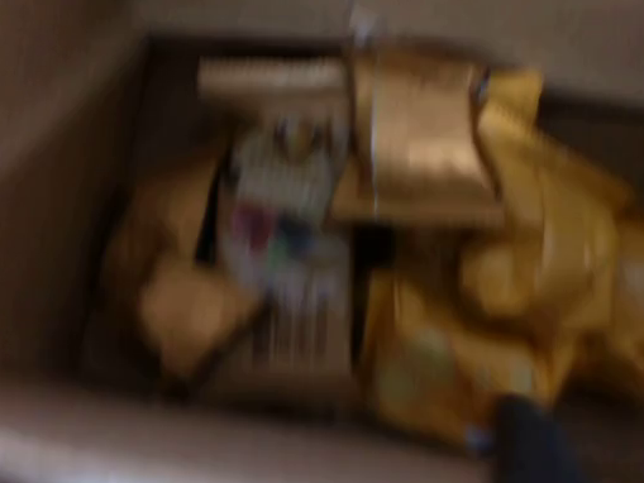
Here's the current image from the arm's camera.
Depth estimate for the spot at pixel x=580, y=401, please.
about 26.5 cm
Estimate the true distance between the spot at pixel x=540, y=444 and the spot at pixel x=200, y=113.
about 22.8 cm
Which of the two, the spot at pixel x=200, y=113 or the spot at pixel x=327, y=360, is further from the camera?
the spot at pixel x=200, y=113
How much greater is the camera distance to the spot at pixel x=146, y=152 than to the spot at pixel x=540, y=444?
about 20.0 cm
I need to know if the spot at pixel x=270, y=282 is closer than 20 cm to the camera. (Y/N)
N
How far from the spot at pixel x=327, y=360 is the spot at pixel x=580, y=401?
about 9.4 cm
